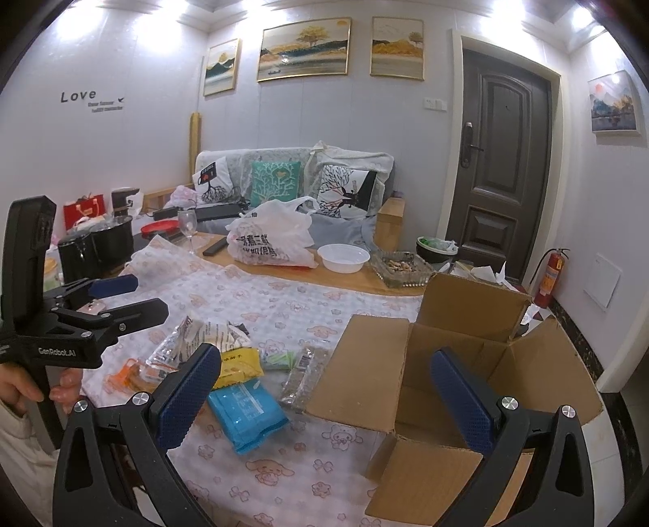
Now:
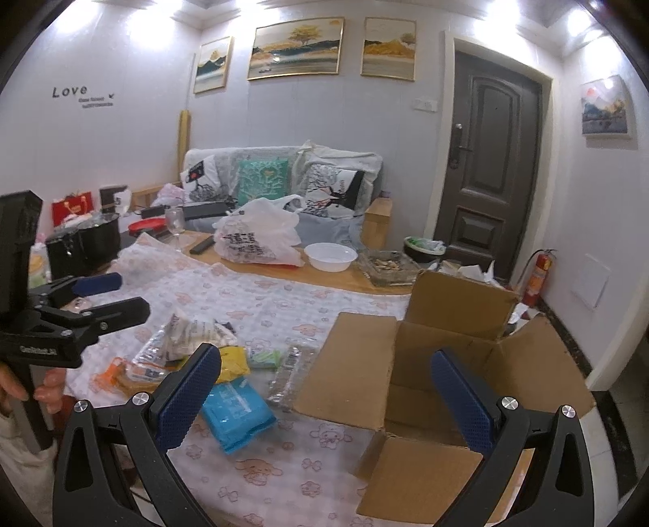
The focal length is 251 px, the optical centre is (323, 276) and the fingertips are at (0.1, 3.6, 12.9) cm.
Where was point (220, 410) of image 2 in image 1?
[234, 411]
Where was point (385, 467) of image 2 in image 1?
[395, 469]
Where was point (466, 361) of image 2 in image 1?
[467, 361]
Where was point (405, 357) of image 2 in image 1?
[415, 359]
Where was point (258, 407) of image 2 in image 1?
[271, 408]
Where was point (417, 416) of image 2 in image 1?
[428, 417]
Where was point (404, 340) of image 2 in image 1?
[416, 342]
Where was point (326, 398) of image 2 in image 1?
[338, 400]
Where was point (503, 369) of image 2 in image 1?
[514, 371]
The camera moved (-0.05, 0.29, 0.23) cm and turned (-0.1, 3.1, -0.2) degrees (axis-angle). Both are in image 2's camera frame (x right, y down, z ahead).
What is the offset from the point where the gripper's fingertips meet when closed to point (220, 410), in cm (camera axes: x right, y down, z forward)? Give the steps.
Same point in image 1: (234, 411)
Lens distortion: too large to triangulate
Depth by eye ≈ 22.5 cm
Right of the camera ≈ -11.0 cm
Down from the camera ≈ 14.5 cm
Offset = (right, down, depth) − fingertips = (-11.0, 14.5, 22.5) − (0.1, 3.6, 12.9) = (-11.1, 10.9, 9.6) cm
Would the fingertips close on that exact spot? no
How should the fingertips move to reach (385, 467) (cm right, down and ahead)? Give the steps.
Same point in image 1: (395, 469)
Lens distortion: too large to triangulate
Depth by eye ≈ 13.8 cm
Right of the camera ≈ 4.5 cm
Down from the camera ≈ 13.9 cm
Offset = (right, down, depth) − fingertips = (4.5, 13.9, 13.8) − (0.1, 3.6, 12.9) = (4.4, 10.3, 0.9) cm
Would the fingertips close on that exact spot? no
